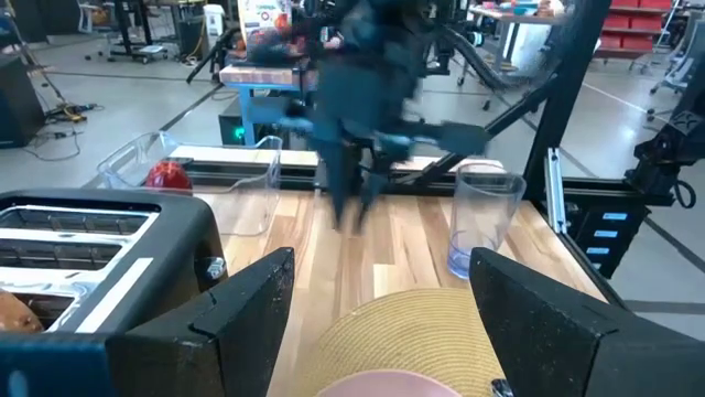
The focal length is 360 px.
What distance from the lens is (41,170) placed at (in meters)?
2.550

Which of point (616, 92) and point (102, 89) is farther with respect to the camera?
point (616, 92)

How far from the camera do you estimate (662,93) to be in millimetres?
4276

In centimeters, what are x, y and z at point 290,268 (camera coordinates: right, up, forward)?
(-1.8, -1.9, 10.0)

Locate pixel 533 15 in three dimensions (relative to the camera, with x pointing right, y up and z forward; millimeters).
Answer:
(1800, 1869, 3557)

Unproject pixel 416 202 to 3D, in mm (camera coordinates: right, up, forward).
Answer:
(119, -1, 687)

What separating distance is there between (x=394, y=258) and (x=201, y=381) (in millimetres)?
497

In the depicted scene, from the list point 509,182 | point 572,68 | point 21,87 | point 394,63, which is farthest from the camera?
point 21,87

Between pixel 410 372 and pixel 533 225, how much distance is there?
1.345 ft

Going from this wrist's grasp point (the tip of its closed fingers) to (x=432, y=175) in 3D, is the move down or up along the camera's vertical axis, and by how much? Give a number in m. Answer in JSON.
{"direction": "up", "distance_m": 0.069}

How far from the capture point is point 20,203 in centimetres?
34.0

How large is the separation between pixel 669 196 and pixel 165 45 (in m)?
6.501

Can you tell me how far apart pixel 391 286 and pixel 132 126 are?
367.4cm

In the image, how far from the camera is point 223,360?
61 mm

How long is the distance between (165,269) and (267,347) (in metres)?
0.219

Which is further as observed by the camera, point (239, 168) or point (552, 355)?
point (239, 168)

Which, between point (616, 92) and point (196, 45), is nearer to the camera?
point (616, 92)

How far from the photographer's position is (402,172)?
0.747 metres

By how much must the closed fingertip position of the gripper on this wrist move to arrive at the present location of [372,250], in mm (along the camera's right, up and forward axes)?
(18, -57, 445)

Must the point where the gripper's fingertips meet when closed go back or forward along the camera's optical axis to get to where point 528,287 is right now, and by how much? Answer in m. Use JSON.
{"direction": "back", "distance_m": 0.031}

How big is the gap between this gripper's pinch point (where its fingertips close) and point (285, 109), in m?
0.198

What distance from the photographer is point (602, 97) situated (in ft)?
15.188

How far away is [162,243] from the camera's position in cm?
28.7

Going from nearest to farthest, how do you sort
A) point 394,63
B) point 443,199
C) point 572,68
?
point 394,63 → point 572,68 → point 443,199

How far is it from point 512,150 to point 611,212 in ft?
8.366

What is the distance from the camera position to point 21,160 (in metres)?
2.674

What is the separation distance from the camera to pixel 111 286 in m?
0.246
